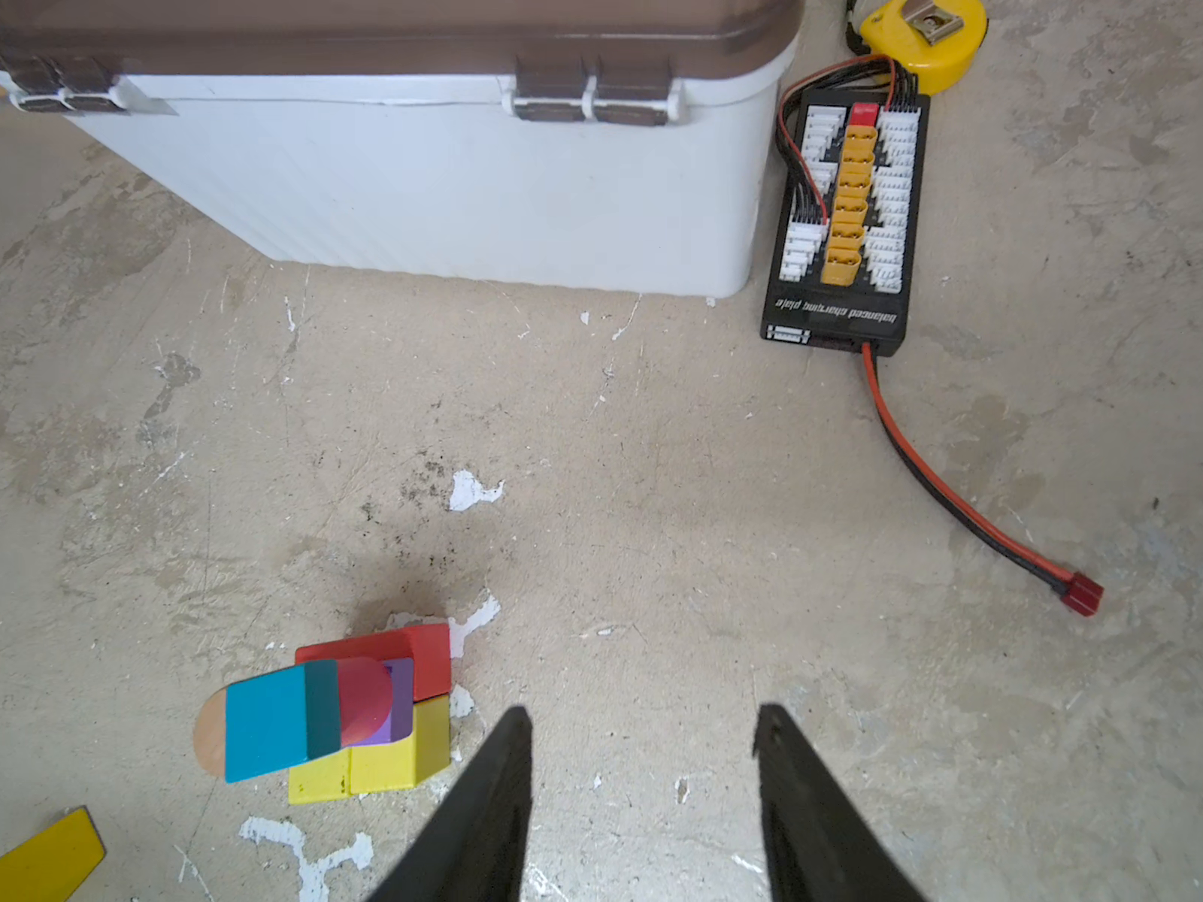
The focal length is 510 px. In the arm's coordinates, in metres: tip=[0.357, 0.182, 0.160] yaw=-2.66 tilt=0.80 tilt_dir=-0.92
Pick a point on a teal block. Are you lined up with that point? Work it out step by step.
Teal block: at (284, 712)
Going straight down, the gripper lands at: (692, 669)
Offset right in the picture ~ -0.128 m
Offset up in the picture ~ -0.007 m
Picture right, in the arm's axes = (cos(yaw), sin(yaw)) = (cos(-2.66), sin(-2.66)) = (-0.886, -0.463)
Picture up, in the arm's axes = (-sin(yaw), cos(yaw)) = (0.463, -0.886)
Move = offset right * picture right + offset up * picture up = -0.128 * (-0.886, -0.463) + (-0.007) * (0.463, -0.886) = (0.110, 0.065) m
New position = tip + move = (0.357, 0.182) + (0.110, 0.065) = (0.467, 0.247) m
Distance to move = sqrt(0.110**2 + 0.065**2) = 0.128 m
Lined up (within 0.02 m)? 0.128 >= 0.02, so no
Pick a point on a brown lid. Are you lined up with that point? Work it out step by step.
Brown lid: at (83, 39)
Going straight down, the gripper lands at: (692, 669)
Offset right in the picture ~ -0.204 m
Offset up in the picture ~ 0.212 m
Picture right, in the arm's axes = (cos(yaw), sin(yaw)) = (cos(-2.66), sin(-2.66)) = (-0.886, -0.463)
Picture up, in the arm's axes = (-sin(yaw), cos(yaw)) = (0.463, -0.886)
Move = offset right * picture right + offset up * picture up = -0.204 * (-0.886, -0.463) + 0.212 * (0.463, -0.886) = (0.279, -0.093) m
New position = tip + move = (0.357, 0.182) + (0.279, -0.093) = (0.636, 0.089) m
Distance to move = sqrt(0.279**2 + (-0.093)**2) = 0.294 m
Lined up (within 0.02 m)? 0.294 >= 0.02, so no
